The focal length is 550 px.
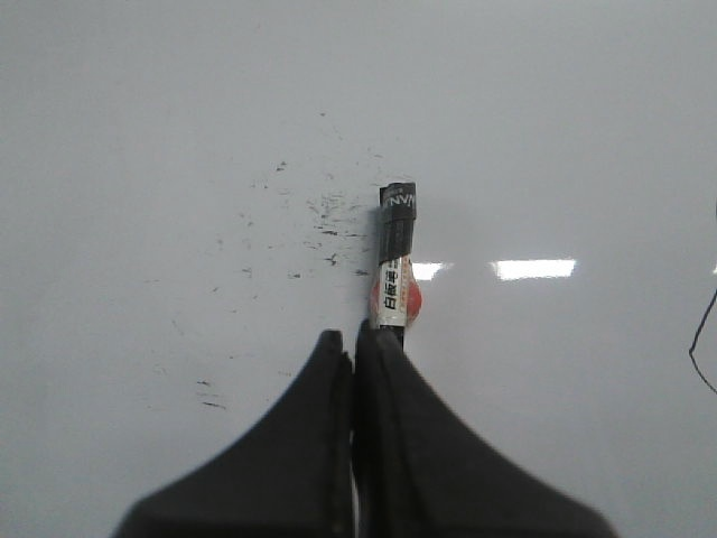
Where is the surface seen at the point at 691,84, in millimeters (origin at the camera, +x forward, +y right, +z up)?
(348, 209, 100)

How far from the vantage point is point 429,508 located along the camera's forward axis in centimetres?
6.0

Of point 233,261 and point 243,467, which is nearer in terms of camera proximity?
point 243,467

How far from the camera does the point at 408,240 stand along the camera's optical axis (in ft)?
1.016

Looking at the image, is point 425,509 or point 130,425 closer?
point 425,509

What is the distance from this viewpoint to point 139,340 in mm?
327

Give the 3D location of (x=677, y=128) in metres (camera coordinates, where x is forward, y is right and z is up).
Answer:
(0.346, 0.198, 0.072)

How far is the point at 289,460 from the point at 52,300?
31.3 cm

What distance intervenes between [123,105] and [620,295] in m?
0.325

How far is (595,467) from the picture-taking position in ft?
1.058

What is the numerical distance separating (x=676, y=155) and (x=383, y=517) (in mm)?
347

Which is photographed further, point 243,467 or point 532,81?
point 532,81

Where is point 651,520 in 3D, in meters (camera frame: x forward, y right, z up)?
(0.317, 0.167, -0.158)

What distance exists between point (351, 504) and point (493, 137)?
301 mm

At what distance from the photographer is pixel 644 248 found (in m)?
0.338

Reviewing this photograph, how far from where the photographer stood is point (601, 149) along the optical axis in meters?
0.343

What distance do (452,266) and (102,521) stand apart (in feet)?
0.829

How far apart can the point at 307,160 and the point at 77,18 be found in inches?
6.76

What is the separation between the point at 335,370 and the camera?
0.345ft

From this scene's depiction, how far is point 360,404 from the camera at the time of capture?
0.111m

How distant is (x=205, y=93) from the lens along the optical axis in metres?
0.343
